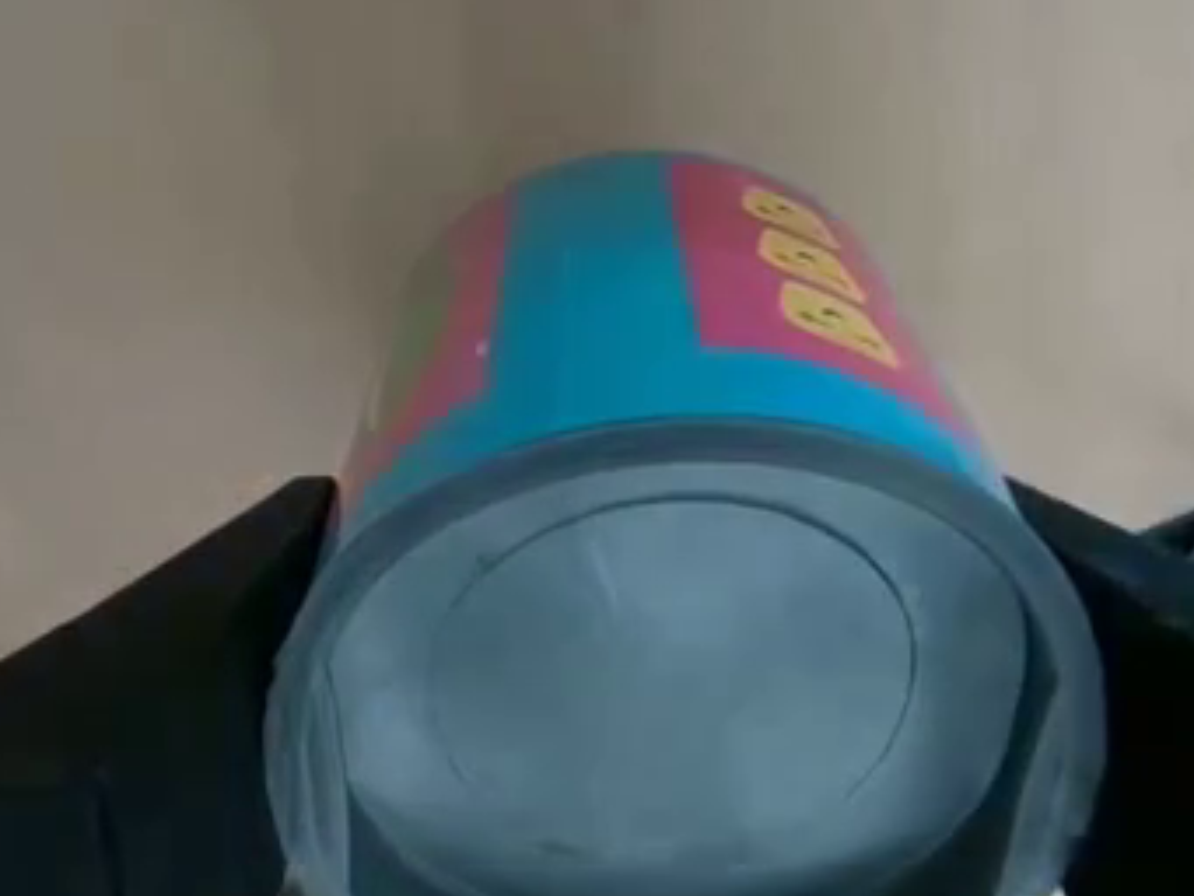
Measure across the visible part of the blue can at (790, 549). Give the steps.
Physical size ≈ 4.8 cm
Edges: (323, 549), (1048, 549)
Size in the image = 1048 − 323 = 725 px
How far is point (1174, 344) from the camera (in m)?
0.215
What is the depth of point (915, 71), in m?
0.185
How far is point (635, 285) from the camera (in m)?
0.090
